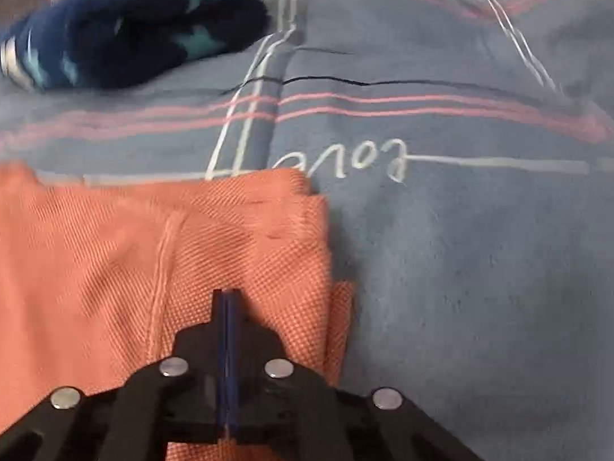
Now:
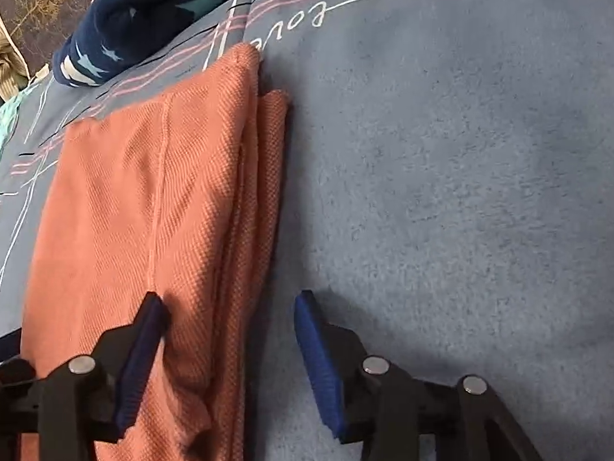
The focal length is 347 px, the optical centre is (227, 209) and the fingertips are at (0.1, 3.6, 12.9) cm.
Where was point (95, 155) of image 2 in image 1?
[31, 247]
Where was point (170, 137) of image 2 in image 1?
[173, 288]
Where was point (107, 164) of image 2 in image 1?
[51, 278]
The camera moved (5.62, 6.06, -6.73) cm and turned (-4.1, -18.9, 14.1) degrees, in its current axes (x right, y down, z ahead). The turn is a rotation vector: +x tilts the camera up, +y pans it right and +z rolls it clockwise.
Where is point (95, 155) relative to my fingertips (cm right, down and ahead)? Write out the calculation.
Same point in image 1: (31, 247)
Lens distortion: too large to triangulate
Estimated depth ≈ 23.0 cm
Right of the camera ≈ -9.4 cm
Down from the camera ≈ -3.8 cm
From the fingertips = (right, down, depth) − fingertips = (-9.4, -3.8, 23.0) − (0.1, 3.6, 12.9) = (-9.5, -7.4, 10.1) cm
Is that point where the fingertips would close? no
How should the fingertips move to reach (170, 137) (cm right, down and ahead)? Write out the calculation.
Same point in image 1: (173, 288)
Lens distortion: small
With the camera's turn undone = (173, 288) rotated by (4.1, 18.9, -14.1) degrees = (305, 260)
Disparity in x = 305 − 170 = 135 px
Pixels from centre = 305 − 227 = 78 px
Depth = (focal length × move right − pixels from centre × move ahead) ÷ disparity = (347 × 5.62 − 78 × (-6.73)) ÷ 135 = (1950.14 − (-524.94)) ÷ 135 = 2475.08 ÷ 135 = 18.3 cm
Right of the camera = (x − centre x) × depth ÷ focal length = (170 − 227) × 18.3 ÷ 347 = -3.0 cm
Down from the camera = (y − centre y) × depth ÷ focal length = (137 − 209) × 18.3 ÷ 347 = -3.8 cm
From the fingertips = (right, down, depth) − fingertips = (-3.0, -3.8, 18.3) − (0.1, 3.6, 12.9) = (-3.1, -7.4, 5.4) cm
Is that point where the fingertips would close? no
